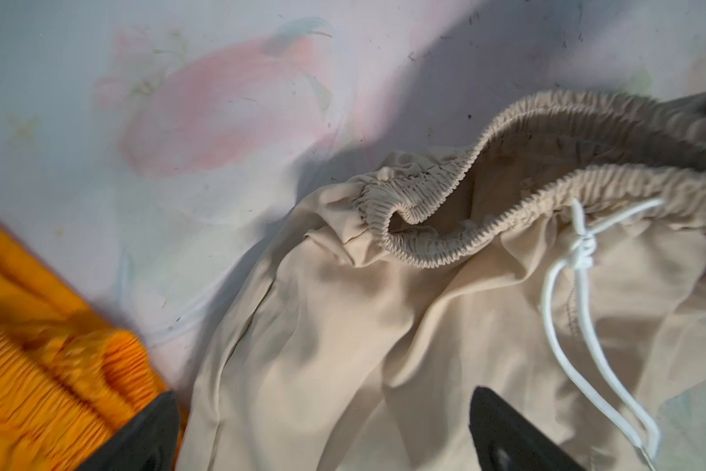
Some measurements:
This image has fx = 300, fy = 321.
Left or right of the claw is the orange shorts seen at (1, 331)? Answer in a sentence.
I'd say left.
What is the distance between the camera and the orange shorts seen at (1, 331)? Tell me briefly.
Looks like 19.9 cm.
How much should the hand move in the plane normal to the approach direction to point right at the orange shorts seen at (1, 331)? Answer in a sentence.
You'd move 21.4 cm left and 5.9 cm down.
